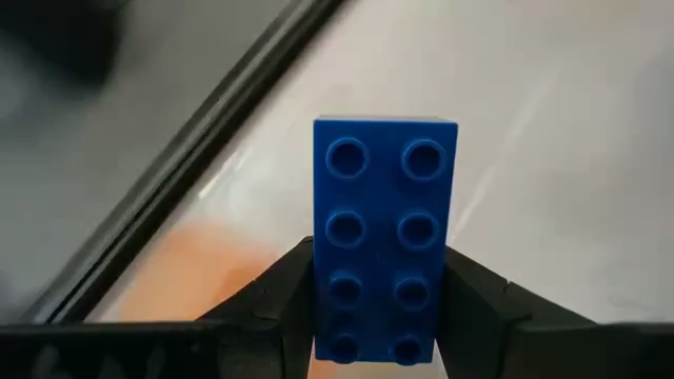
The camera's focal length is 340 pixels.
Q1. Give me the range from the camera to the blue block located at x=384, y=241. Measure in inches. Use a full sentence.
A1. The photo places the blue block located at x=384, y=241 at a depth of 3.2 in.

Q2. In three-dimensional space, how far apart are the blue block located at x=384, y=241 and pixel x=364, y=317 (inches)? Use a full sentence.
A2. The segment joining the blue block located at x=384, y=241 and pixel x=364, y=317 has a length of 0.8 in.

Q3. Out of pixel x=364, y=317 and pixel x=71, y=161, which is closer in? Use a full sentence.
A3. Of pixel x=364, y=317 and pixel x=71, y=161, the lower depth value goes to pixel x=364, y=317.

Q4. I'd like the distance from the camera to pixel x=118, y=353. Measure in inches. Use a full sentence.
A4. In this image, the depth of pixel x=118, y=353 is roughly 1.4 in.

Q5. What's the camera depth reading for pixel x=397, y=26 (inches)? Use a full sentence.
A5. From the lens, pixel x=397, y=26 is about 13.3 in away.

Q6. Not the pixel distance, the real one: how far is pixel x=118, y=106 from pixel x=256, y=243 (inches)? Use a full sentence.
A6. Pixel x=256, y=243 lies at a distance from pixel x=118, y=106 of about 10.6 in.

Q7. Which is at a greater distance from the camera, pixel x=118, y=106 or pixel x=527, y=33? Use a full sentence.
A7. Ranking pixel x=118, y=106 and pixel x=527, y=33 by depth, the farther comes out as pixel x=118, y=106.

